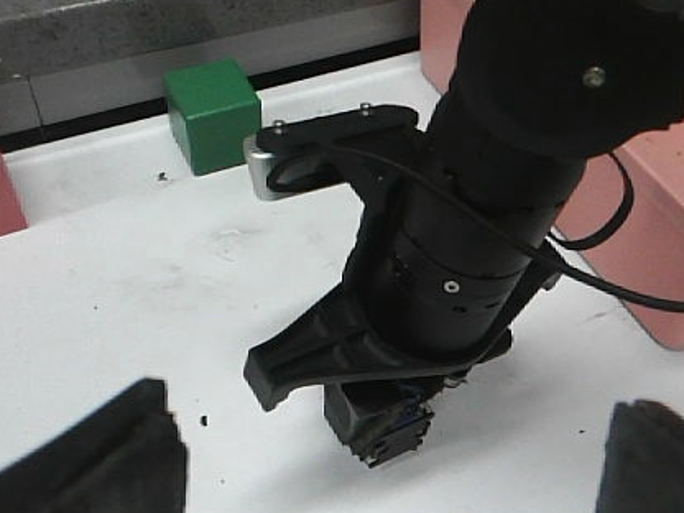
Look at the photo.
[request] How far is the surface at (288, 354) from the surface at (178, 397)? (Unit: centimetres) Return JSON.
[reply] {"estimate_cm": 14}
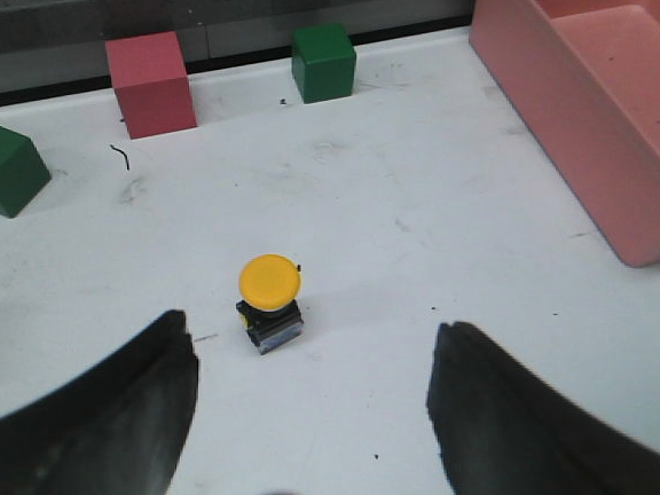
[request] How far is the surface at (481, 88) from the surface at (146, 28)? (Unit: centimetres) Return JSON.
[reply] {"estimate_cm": 32}
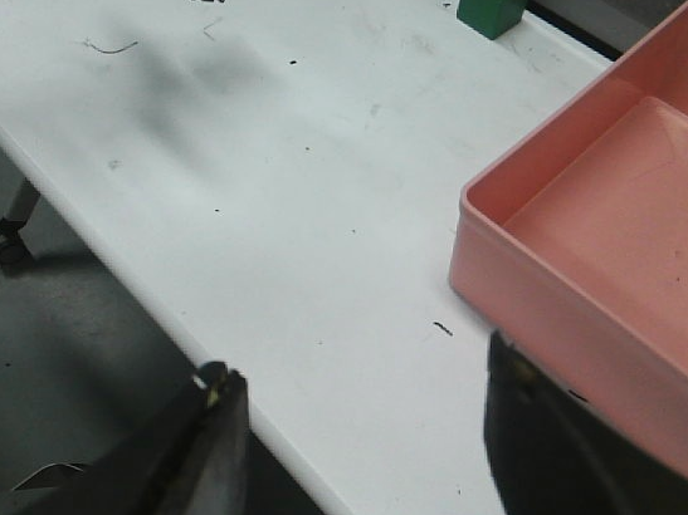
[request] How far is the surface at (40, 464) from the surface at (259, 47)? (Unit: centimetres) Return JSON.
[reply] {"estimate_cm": 86}
